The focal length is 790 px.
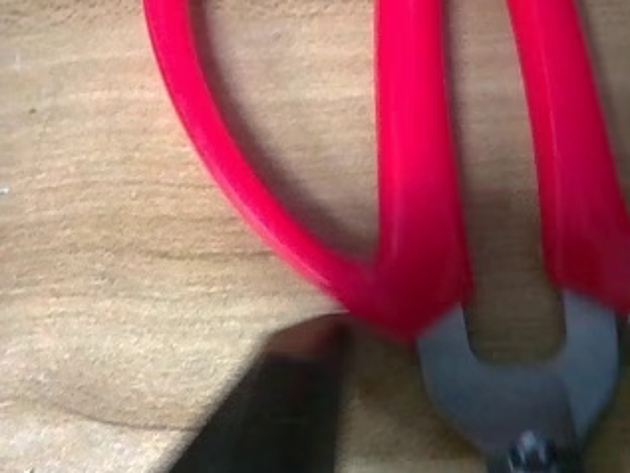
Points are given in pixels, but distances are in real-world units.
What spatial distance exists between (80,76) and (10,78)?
0.035 feet

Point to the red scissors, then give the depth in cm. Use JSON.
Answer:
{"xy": [470, 92], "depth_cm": 11.1}

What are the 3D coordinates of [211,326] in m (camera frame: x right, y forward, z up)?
(-0.014, 0.113, -0.013)

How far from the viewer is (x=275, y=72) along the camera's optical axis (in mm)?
119

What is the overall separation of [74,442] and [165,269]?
1.07 inches

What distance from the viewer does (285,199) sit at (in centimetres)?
11.5

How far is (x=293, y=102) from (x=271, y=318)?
32mm

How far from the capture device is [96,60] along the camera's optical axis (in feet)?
0.41

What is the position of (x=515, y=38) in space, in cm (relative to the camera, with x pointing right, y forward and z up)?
(2.8, 11.0, 2.8)

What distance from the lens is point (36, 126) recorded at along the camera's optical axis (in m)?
0.12

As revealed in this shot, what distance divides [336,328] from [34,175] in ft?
0.17

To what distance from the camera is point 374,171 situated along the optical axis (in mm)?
113

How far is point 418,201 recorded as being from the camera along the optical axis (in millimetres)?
107

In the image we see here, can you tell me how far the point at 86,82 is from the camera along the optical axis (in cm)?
12.4

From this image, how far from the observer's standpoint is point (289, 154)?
0.382ft
